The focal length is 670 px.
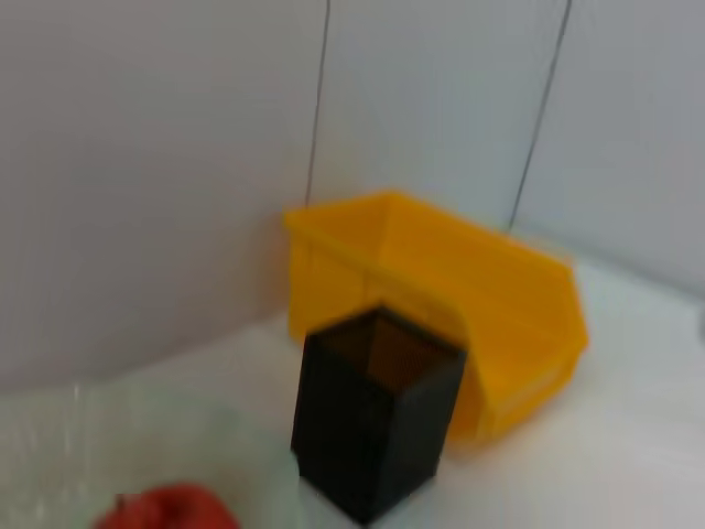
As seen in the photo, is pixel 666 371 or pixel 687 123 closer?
pixel 666 371

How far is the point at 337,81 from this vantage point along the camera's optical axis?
56.9 centimetres

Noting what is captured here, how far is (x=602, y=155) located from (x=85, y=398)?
0.66m

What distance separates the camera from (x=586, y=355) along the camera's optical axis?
641 millimetres

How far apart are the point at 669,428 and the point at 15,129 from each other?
0.53m

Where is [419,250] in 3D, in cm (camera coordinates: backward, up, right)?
(-61.4, 1.5, 6.8)

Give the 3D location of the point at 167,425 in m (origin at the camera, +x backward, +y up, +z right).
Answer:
(-0.416, -0.098, -0.109)

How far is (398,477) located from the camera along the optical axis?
403 mm

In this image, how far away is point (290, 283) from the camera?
22.63 inches

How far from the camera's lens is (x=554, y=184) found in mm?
870

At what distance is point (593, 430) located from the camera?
1.756 ft

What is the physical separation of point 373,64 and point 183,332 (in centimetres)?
28.5

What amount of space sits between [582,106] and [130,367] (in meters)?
0.61

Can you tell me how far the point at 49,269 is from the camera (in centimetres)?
44.2

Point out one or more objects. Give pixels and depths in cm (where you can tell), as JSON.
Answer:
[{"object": "trash can", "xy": [452, 299]}, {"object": "pen holder", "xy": [375, 423], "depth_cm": 37.4}, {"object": "red apple", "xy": [166, 513], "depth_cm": 32.5}]

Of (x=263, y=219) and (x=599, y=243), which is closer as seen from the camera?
(x=263, y=219)

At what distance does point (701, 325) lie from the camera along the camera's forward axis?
28.72 inches

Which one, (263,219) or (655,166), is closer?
(263,219)
